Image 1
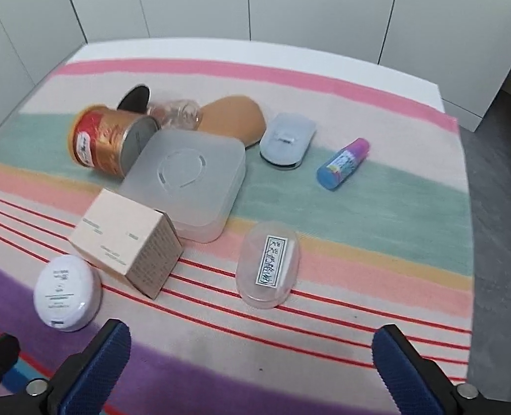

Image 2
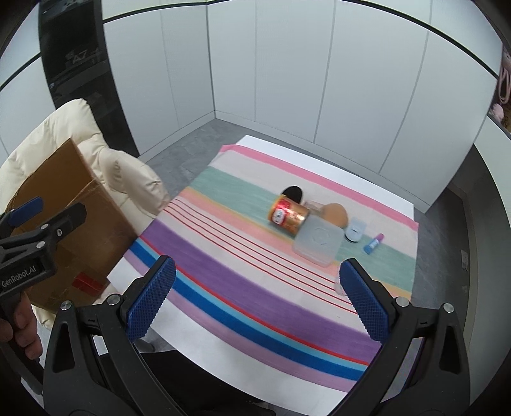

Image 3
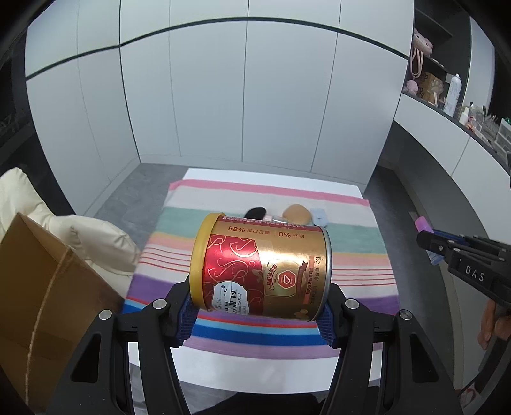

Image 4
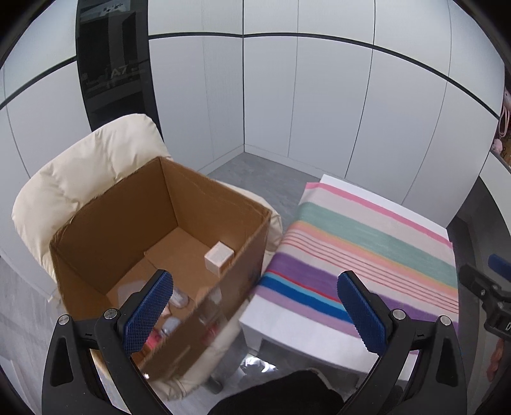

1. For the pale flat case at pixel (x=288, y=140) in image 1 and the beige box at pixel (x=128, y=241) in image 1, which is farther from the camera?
The pale flat case
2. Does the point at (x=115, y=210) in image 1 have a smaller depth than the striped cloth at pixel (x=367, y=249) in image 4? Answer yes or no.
Yes
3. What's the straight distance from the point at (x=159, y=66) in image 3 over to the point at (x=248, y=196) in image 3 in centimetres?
110.4 cm
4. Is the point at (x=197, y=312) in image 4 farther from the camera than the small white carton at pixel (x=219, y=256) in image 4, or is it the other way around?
The small white carton at pixel (x=219, y=256) in image 4
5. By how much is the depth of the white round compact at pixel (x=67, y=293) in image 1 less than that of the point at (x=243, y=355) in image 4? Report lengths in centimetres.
43.8 cm
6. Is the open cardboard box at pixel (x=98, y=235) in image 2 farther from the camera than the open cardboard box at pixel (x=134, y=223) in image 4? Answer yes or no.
No
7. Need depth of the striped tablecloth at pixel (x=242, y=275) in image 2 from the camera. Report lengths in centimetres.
31.7 cm
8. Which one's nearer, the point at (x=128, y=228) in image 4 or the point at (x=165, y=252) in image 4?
The point at (x=128, y=228) in image 4
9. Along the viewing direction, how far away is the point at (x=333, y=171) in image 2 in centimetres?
48.5 cm
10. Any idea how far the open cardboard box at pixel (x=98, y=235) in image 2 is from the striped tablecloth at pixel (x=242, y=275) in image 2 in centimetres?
27.7 cm
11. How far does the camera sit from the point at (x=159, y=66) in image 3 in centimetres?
84.9 cm
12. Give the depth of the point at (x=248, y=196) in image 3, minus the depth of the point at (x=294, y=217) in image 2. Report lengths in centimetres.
16.4 cm
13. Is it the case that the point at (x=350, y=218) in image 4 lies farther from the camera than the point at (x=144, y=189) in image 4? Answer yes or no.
Yes
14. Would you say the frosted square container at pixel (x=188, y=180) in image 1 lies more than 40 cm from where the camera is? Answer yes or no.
No
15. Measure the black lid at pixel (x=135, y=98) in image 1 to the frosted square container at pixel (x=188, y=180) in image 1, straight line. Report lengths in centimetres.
11.8 cm
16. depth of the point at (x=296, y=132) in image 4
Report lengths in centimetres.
129.3 cm
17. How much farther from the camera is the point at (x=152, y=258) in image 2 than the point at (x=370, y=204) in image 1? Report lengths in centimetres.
9.9 cm
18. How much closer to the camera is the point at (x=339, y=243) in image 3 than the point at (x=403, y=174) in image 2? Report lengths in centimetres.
51.4 cm
